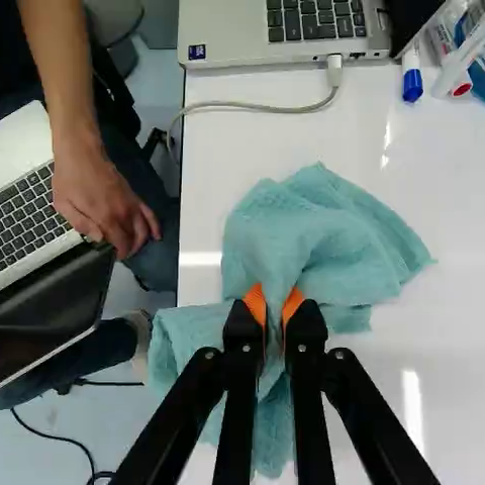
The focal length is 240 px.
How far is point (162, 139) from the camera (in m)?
1.014
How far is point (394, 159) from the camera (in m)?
0.235
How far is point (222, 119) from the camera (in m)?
0.245
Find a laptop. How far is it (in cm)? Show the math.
Pixel: (222, 32)
Opposite edges: (178, 34), (418, 34)
Apparent size = 418 - 178 = 240 px
Real size ≈ 23.9 cm
Distance from the camera = focal length × real size / apparent size = 240 × 23.9 / 240 = 23.9 cm
